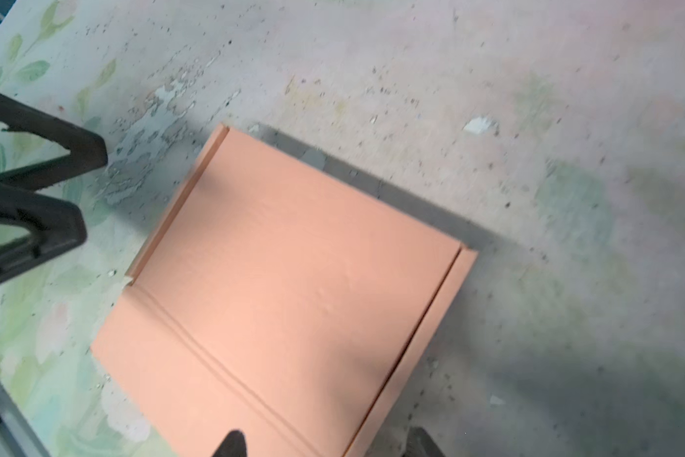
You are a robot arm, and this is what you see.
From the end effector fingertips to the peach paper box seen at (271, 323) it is seven centimetres.
